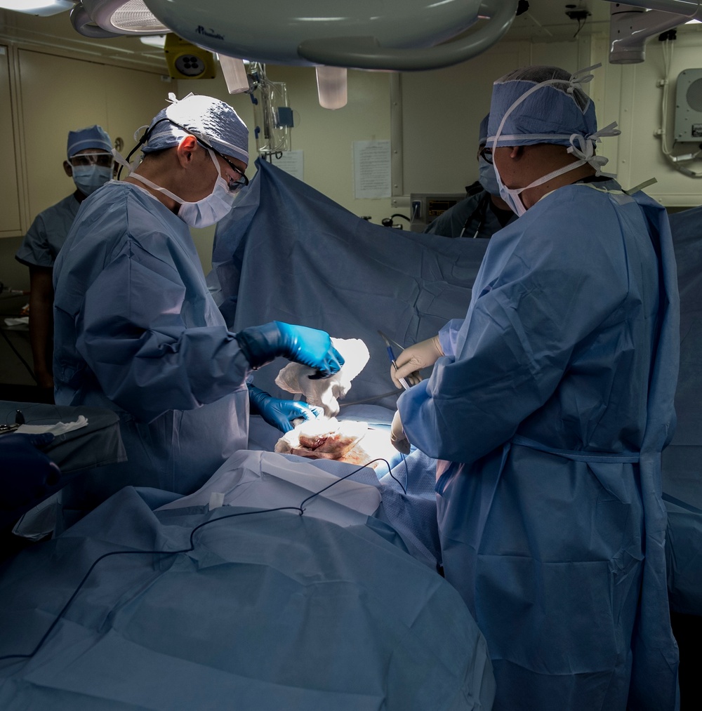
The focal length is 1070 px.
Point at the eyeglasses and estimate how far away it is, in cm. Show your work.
Location: (206, 144)
Opposite edges: (156, 121), (248, 182)
Span in the image = √((248 − 156)² + (182 − 121)²) = 110 px
True span ≈ 22.1 cm
Depth = focal length × true span / span in the image = 1070 × 22.1 / 110 = 215.0 cm
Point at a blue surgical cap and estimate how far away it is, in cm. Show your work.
Location: (540, 107)
Opposite edges: (491, 110), (593, 106)
Span in the image = √((593 − 491)² + (110 − 106)²) = 102 px
True span ≈ 17.8 cm
Depth = focal length × true span / span in the image = 1070 × 17.8 / 102 = 186.7 cm
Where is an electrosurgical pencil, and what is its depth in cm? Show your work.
Location: (392, 359)
Opposite edges: (380, 330), (407, 389)
Span in the image = √((407 − 380)² + (389 − 330)²) = 65 px
True span ≈ 13.5 cm
Depth = focal length × true span / span in the image = 1070 × 13.5 / 65 = 222.2 cm
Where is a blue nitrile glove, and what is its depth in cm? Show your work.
Location: (290, 346)
Opposite edges: (236, 336), (342, 359)
Span in the image = √((342 − 236)² + (359 − 336)²) = 108 px
True span ≈ 20.5 cm
Depth = focal length × true span / span in the image = 1070 × 20.5 / 108 = 203.1 cm
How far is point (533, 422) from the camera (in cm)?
180.0
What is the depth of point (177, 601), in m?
1.508
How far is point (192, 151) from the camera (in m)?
2.063
